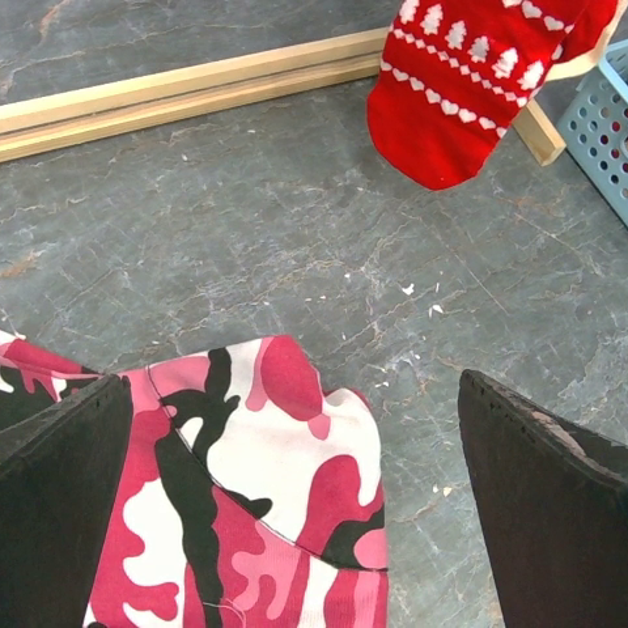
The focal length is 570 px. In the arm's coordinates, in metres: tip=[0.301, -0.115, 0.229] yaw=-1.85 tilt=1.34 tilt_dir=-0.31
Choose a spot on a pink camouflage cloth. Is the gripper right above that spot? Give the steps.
Pink camouflage cloth: pixel (247, 543)
Where the gripper would land: (255, 493)
Error right in the picture: about -0.003 m
Error up in the picture: about -0.026 m
Picture right, in the arm's axes = (cos(yaw), sin(yaw)) = (cos(-1.85), sin(-1.85)) = (-0.276, -0.961)
Picture up, in the arm's axes = (-sin(yaw), cos(yaw)) = (0.961, -0.276)
Move = error right * picture right + error up * picture up = -0.003 * (-0.276, -0.961) + (-0.026) * (0.961, -0.276) = (-0.024, 0.010) m
Goal = tip + move = (0.301, -0.115) + (-0.024, 0.010) = (0.277, -0.105) m
Distance to move = sqrt((-0.024)^2 + 0.010^2) = 0.026 m
Lined up (within 0.02 m)? 0.026 >= 0.02, so no
